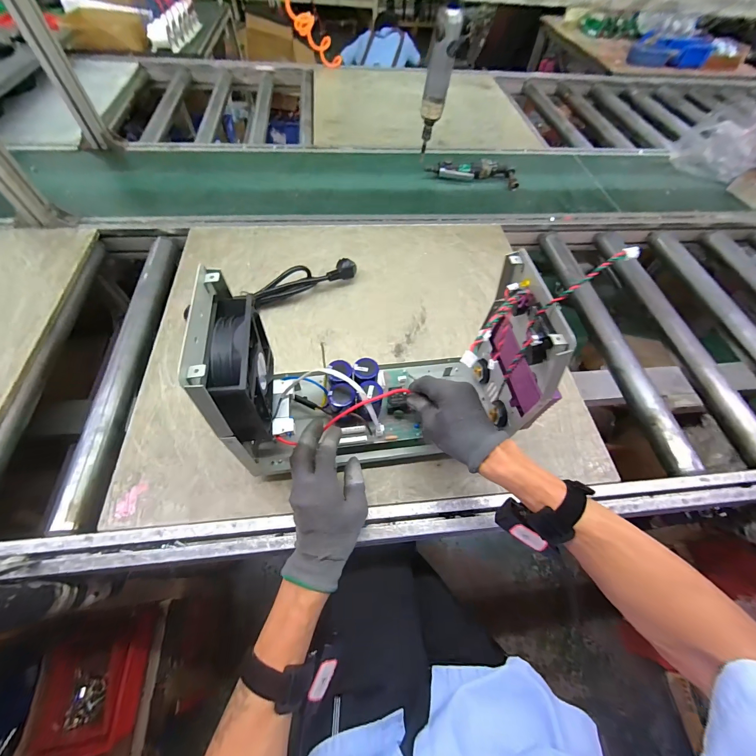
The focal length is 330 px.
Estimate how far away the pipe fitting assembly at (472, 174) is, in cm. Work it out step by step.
Opposite edges: (425, 169), (519, 184)
Real span ≈ 25.3 cm
Span in the image = √((519 - 425)² + (184 - 169)²) = 95 px
Distance = focal length · real span / span in the image = 330 · 25.3 / 95 = 87.9 cm
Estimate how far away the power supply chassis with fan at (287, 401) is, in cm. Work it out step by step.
Opposite edges: (177, 376), (572, 354)
Real span ≈ 48.2 cm
Span in the image = √((572 - 177)² + (376 - 354)²) = 396 px
Distance = focal length · real span / span in the image = 330 · 48.2 / 396 = 40.2 cm
